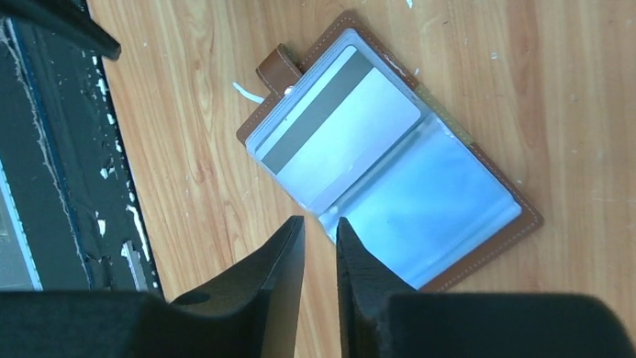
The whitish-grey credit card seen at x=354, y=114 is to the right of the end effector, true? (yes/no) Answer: yes
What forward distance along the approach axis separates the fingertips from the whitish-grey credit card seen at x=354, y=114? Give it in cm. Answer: The whitish-grey credit card seen at x=354, y=114 is 8.4 centimetres ahead.
